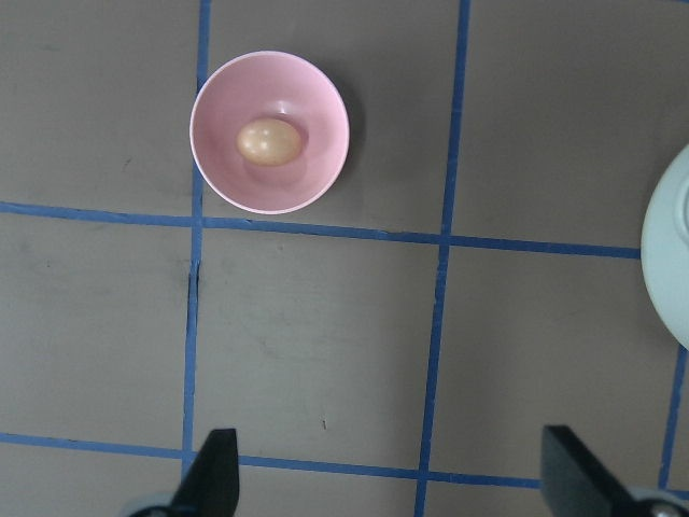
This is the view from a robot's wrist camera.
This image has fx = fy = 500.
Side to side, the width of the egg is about 2.3 inches.
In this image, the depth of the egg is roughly 17.3 inches.
